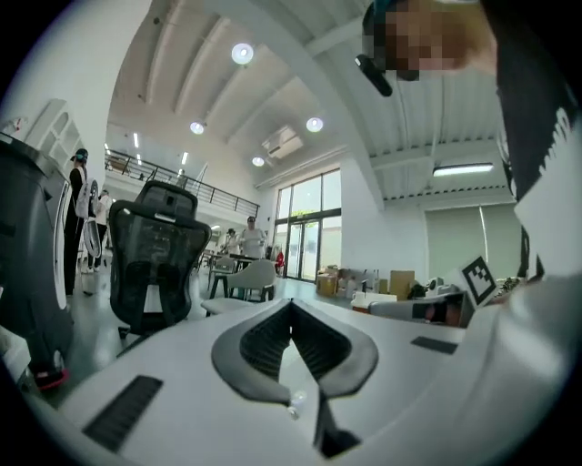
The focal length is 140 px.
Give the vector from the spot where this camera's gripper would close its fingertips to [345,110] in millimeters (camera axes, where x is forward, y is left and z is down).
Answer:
(978, -569, -1305)

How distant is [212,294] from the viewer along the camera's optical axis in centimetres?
94.2

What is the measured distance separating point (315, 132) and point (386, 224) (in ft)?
12.545

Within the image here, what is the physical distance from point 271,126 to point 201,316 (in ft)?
18.782

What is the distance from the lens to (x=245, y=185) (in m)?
6.296

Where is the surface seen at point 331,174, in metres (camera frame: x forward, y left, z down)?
(4.880, -1.609, -2.190)

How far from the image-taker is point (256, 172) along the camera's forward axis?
21.489 ft

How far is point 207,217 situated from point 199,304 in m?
4.156

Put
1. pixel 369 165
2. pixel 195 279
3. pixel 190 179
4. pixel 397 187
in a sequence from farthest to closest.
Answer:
pixel 190 179 → pixel 195 279 → pixel 397 187 → pixel 369 165

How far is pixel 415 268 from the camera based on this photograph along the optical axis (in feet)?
8.657

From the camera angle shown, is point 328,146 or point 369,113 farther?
point 328,146

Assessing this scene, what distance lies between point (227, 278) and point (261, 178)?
20.363 feet

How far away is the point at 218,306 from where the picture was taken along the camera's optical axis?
807 mm

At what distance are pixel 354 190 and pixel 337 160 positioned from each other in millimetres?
1347

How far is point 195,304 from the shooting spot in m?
1.722

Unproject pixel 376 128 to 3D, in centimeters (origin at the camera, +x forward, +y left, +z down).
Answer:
(141.5, -117.2, -139.2)

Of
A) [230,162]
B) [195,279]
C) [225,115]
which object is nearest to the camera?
[195,279]

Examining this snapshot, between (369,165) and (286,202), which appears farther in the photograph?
(286,202)

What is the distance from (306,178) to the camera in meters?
5.532

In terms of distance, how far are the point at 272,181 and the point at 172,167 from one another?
426.0 centimetres

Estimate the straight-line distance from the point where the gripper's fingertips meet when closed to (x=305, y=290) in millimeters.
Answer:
4007

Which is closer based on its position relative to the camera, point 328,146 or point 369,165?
point 369,165

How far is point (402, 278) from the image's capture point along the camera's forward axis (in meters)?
2.722

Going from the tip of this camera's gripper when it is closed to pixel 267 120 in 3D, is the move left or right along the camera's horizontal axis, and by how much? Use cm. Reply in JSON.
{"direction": "left", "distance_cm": 75.5}

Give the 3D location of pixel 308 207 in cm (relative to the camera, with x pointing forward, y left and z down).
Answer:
(529.3, -76.8, -93.7)

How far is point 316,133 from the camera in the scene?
4.198 metres

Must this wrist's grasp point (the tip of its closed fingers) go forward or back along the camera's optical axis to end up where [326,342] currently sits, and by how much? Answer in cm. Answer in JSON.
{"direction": "back", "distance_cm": 4.5}
